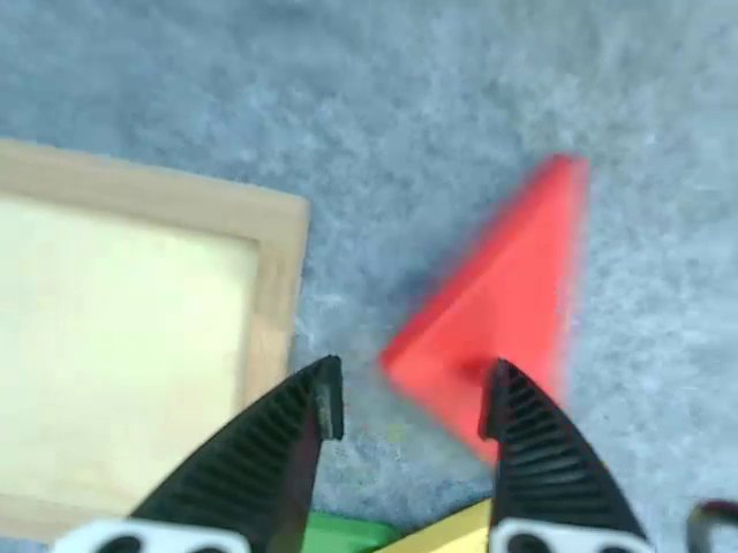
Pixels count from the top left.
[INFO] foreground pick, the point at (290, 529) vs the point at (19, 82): the point at (290, 529)
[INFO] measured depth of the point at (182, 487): 8.1 centimetres
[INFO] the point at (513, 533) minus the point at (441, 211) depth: -5.3 centimetres
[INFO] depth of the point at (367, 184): 12.5 centimetres
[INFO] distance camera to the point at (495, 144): 12.1 centimetres
